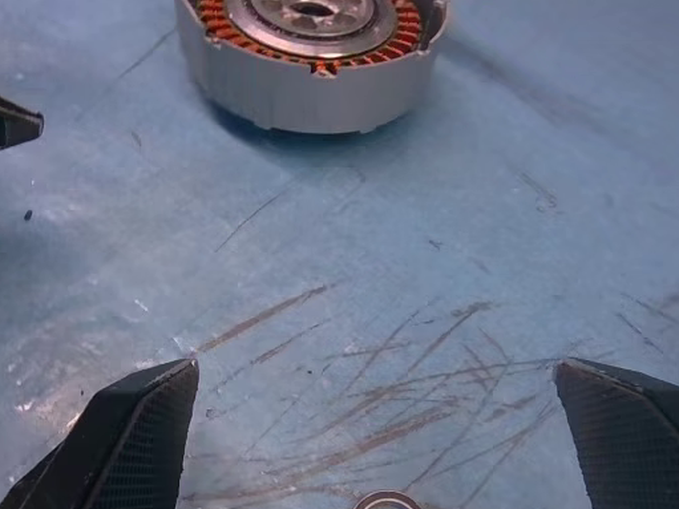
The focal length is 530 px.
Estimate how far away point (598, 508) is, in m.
0.086
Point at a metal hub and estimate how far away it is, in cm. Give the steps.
Position in the image: (310, 27)
Edges: (239, 28), (395, 28)
Apparent size = 395 - 239 = 156 px
Real size ≈ 5.4 cm
Depth = focal length · real size / apparent size = 530 · 5.4 / 156 = 18.3 cm
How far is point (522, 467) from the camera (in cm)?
13.5
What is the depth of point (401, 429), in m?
0.136
